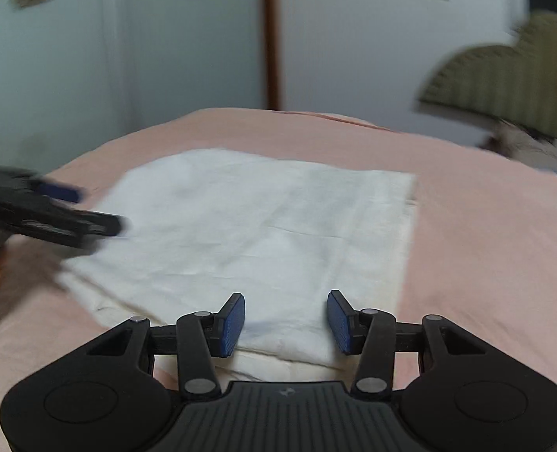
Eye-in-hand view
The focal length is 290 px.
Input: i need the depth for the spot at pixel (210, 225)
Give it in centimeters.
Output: about 23.2 cm
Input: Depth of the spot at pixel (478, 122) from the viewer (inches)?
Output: about 40.8 in
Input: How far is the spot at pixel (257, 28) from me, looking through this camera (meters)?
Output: about 1.317 m
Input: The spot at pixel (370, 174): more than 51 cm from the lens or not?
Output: no
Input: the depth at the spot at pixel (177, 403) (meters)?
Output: about 0.052 m
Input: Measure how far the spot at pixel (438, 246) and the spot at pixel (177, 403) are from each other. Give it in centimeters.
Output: about 25.5 cm
